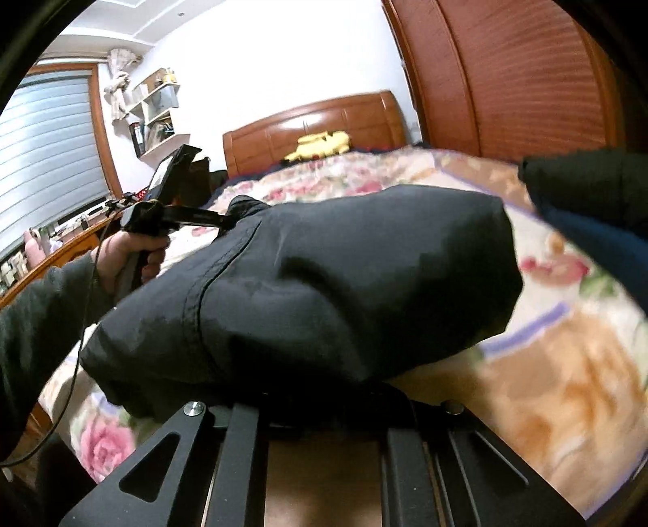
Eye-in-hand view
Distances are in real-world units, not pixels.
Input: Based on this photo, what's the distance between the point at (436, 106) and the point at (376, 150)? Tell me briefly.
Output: 0.56 m
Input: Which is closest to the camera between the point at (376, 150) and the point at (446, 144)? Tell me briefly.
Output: Should be the point at (446, 144).
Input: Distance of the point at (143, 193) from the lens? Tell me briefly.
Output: About 1.57 m from the camera.
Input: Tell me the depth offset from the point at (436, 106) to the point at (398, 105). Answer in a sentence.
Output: Depth difference is 0.54 m.
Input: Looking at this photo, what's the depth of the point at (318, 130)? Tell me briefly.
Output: Somewhere near 1.68 m.
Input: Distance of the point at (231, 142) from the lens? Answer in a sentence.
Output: I'd estimate 1.81 m.
